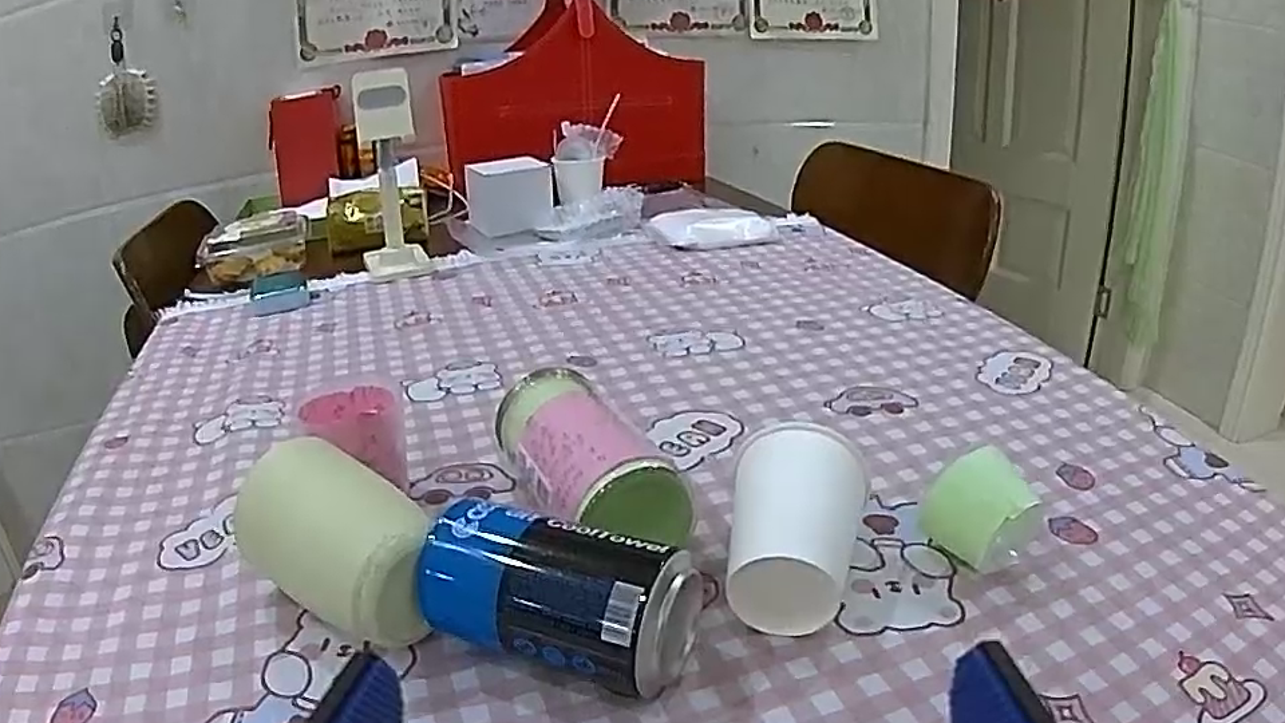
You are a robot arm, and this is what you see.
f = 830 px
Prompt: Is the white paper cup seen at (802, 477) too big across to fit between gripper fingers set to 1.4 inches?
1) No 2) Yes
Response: 2

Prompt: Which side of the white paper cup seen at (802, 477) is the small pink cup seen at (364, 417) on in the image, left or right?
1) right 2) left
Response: 2

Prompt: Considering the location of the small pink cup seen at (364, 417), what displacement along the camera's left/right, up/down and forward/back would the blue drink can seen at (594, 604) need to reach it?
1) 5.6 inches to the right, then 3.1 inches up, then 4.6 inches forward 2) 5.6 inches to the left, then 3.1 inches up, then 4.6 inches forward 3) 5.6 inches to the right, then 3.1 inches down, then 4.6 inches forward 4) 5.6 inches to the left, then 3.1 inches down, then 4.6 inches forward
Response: 2

